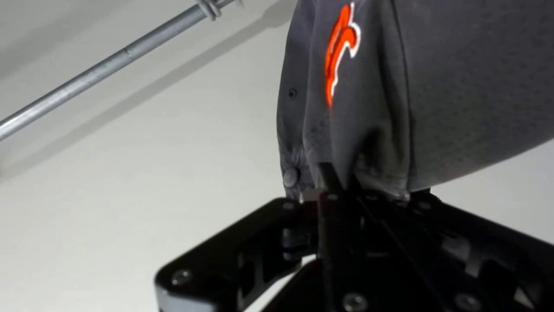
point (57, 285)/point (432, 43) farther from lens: point (57, 285)
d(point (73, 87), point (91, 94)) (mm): 183
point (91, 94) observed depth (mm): 731
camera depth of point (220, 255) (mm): 94
